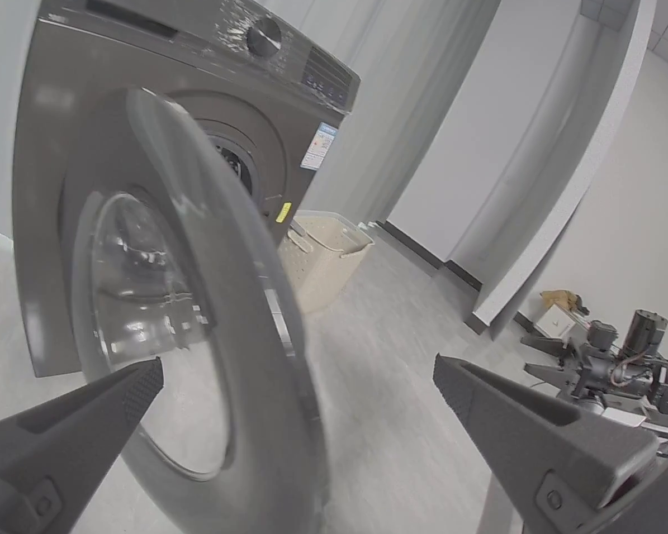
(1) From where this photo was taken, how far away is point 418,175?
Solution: 8.7 ft.
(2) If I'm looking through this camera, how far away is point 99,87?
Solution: 0.8 ft.
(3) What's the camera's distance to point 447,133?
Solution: 7.9 ft.
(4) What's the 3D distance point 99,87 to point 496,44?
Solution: 10.1 ft.
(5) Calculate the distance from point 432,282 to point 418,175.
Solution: 3.4 ft.
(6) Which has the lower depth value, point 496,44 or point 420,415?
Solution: Point 420,415.
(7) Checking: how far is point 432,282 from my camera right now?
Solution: 7.7 ft.
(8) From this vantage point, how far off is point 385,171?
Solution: 7.2 ft.
